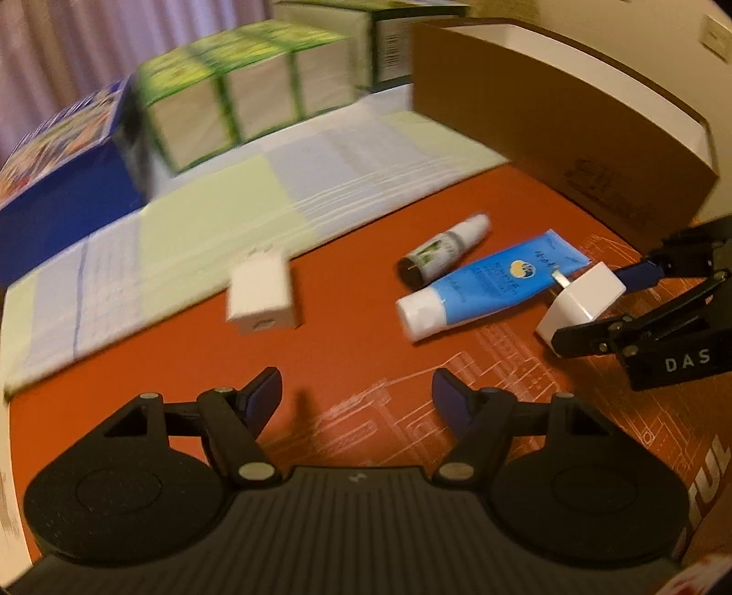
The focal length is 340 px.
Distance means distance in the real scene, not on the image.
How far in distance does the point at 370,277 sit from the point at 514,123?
216 millimetres

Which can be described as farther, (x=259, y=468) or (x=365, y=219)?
(x=365, y=219)

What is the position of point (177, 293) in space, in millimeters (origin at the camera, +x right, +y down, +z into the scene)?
(-136, 2, 232)

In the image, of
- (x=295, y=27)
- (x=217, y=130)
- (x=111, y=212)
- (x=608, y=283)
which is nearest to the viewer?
(x=608, y=283)

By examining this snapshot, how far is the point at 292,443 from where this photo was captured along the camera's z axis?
0.17m

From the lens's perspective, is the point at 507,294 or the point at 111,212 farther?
the point at 111,212

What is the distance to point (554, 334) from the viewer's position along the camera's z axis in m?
0.17

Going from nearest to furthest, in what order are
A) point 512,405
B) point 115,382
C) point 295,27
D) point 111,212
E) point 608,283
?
point 512,405, point 608,283, point 115,382, point 111,212, point 295,27

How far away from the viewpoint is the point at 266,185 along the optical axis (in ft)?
0.98

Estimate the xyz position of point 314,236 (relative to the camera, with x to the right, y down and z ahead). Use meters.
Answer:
(-0.033, -0.041, 0.259)

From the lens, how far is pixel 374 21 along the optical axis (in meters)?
0.32

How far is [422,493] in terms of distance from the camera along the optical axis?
0.178ft

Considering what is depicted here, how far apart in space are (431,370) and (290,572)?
16.9 centimetres

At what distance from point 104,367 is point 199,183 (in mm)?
203

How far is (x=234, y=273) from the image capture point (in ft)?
0.71

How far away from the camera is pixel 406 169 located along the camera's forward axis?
30.5 cm

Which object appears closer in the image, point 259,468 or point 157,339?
point 259,468

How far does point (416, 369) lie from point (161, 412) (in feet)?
0.49

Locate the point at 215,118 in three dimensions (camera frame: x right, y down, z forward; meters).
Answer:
(-0.150, -0.182, 0.306)

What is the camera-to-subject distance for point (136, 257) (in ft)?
0.84

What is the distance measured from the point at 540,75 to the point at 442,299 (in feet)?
0.74

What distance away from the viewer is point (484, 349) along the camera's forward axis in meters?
0.20

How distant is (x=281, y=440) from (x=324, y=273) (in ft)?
0.39
